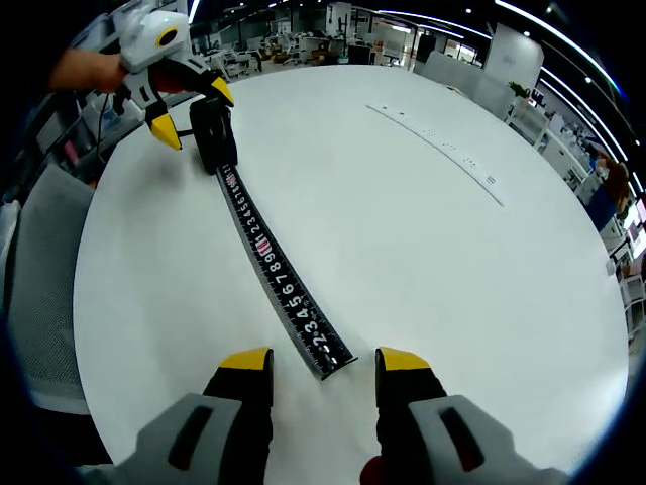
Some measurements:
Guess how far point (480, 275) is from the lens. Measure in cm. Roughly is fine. Approximately 16cm
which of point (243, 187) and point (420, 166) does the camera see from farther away Point (420, 166)
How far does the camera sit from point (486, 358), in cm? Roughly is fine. Approximately 13cm
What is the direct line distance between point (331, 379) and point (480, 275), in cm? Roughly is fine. Approximately 16cm
